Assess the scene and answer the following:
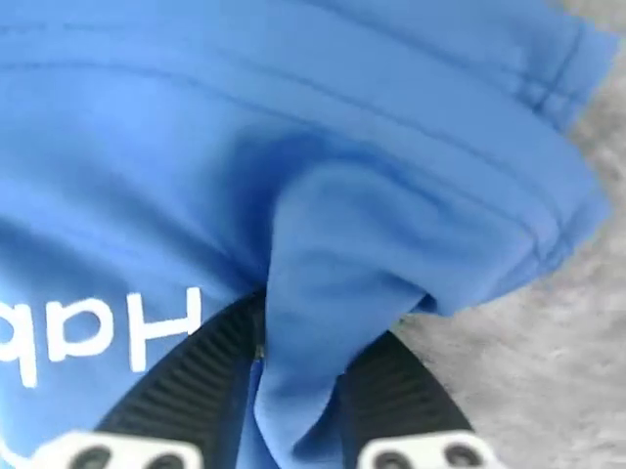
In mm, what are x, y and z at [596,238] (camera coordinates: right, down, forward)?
(67, 1, 108)

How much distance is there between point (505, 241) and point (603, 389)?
7.4cm

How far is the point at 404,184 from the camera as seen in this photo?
0.335 feet

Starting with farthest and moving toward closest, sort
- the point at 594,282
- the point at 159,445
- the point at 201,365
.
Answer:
the point at 594,282
the point at 201,365
the point at 159,445

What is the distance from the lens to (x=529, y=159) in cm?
9.8

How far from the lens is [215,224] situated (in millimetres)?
114

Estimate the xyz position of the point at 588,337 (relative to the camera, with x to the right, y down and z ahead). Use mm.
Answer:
(76, 29, 127)

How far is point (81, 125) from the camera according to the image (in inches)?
4.19

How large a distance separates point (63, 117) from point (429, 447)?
108 millimetres

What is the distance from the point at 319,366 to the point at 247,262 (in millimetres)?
33

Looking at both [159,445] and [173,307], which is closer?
[159,445]

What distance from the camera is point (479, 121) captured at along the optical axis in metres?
0.097

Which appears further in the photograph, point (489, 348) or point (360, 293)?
point (489, 348)

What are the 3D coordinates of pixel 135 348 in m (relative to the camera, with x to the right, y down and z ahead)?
(-0.054, 0.033, 0.127)

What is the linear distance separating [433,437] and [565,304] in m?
0.064

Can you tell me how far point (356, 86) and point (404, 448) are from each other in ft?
0.240

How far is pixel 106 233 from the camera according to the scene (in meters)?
0.115

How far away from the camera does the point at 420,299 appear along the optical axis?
0.359ft

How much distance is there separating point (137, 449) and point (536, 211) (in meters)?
0.094

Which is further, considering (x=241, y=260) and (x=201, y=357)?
(x=241, y=260)

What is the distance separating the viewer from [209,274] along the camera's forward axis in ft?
0.394

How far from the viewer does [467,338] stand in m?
0.127

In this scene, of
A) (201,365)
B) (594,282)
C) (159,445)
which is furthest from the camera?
(594,282)
